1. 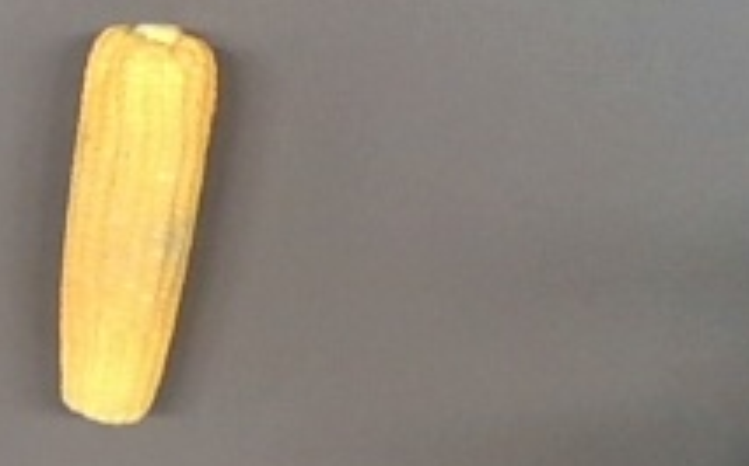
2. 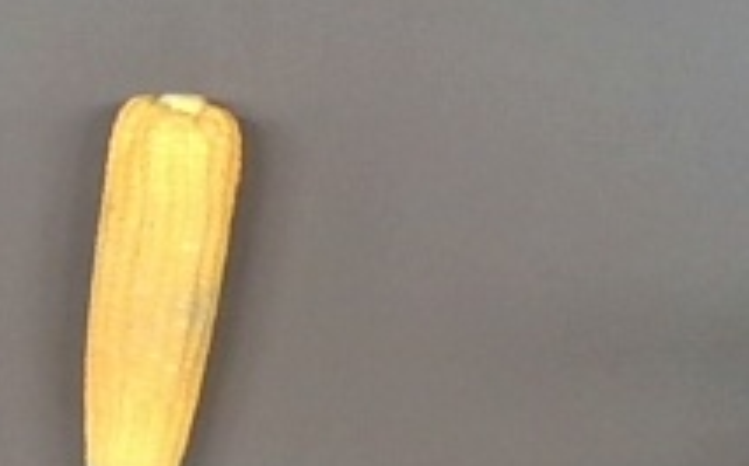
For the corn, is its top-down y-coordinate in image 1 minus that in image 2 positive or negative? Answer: Negative.
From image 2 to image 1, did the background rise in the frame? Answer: Yes.
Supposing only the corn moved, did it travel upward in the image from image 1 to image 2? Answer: No.
